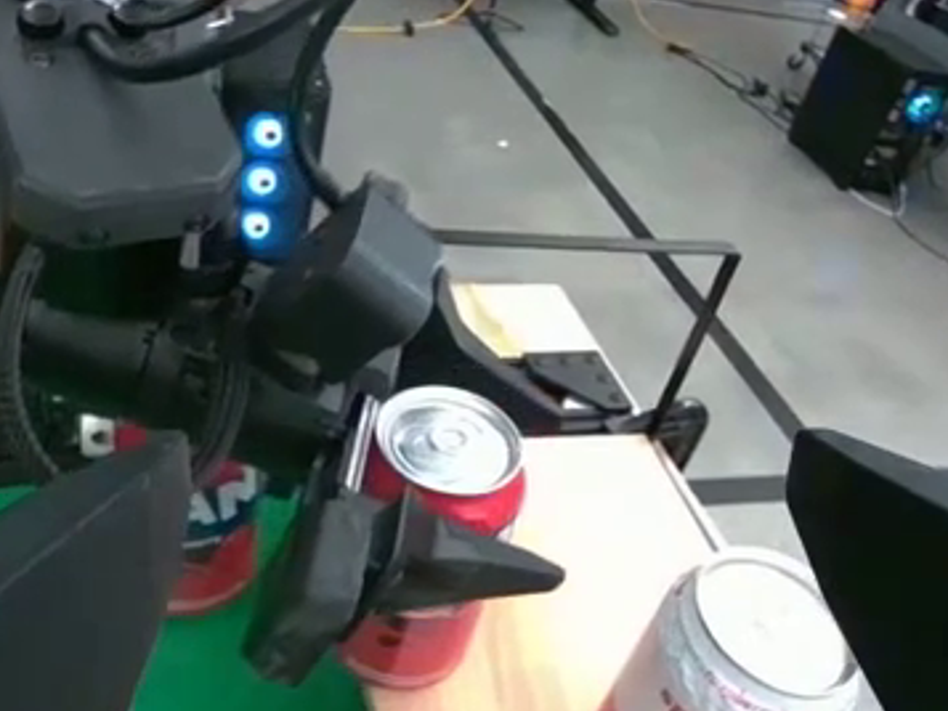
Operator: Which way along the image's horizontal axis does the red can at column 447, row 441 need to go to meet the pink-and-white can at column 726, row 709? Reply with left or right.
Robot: Right.
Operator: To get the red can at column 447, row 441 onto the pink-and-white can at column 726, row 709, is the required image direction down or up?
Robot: Down.
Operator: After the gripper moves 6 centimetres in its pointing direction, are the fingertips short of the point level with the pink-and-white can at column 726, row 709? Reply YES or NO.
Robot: YES.
